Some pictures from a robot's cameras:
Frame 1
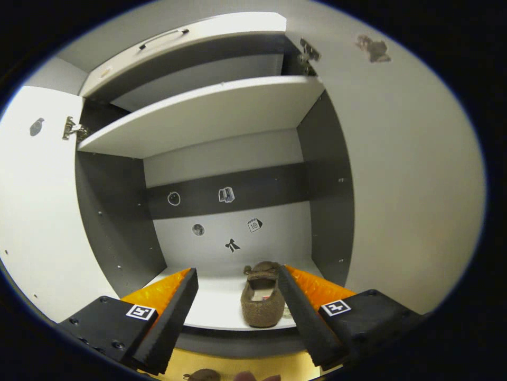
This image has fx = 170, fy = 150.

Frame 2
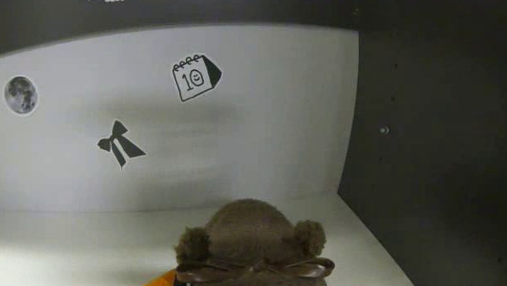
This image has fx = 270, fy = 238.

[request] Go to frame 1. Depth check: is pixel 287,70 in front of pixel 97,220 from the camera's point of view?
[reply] no
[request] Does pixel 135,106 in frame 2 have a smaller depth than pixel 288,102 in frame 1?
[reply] yes
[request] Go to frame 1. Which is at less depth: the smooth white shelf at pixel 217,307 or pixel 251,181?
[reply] the smooth white shelf at pixel 217,307
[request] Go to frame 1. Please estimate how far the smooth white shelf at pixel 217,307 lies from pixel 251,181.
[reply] 38.6 cm
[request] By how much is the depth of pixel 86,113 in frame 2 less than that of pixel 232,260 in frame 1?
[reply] 28.4 cm
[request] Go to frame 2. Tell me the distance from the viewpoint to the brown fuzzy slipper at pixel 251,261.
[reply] 11.3 cm
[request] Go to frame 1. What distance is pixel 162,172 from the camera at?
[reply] 48.4 cm
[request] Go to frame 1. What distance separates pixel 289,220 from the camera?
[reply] 48.3 cm
